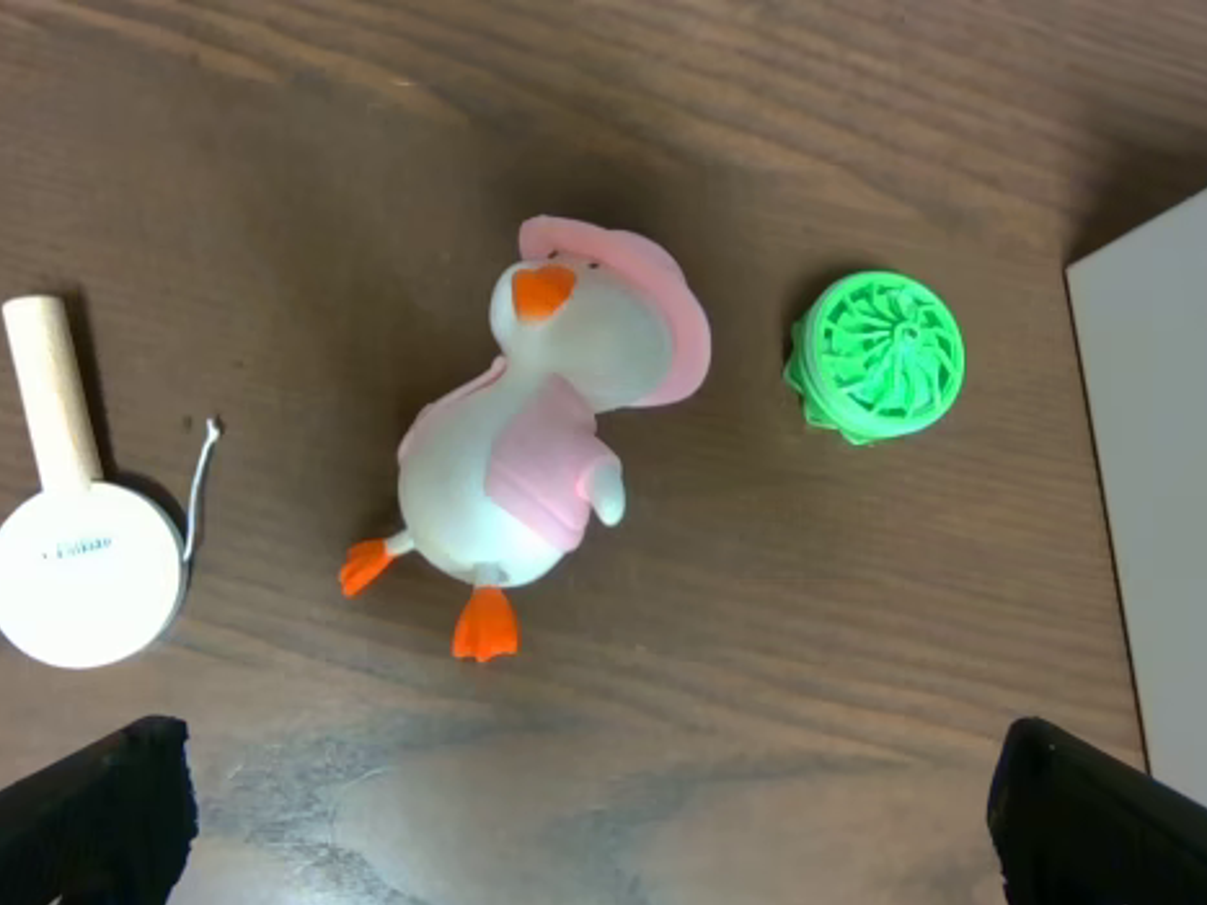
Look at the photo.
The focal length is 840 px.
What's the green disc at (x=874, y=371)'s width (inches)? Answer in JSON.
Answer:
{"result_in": 2.1}
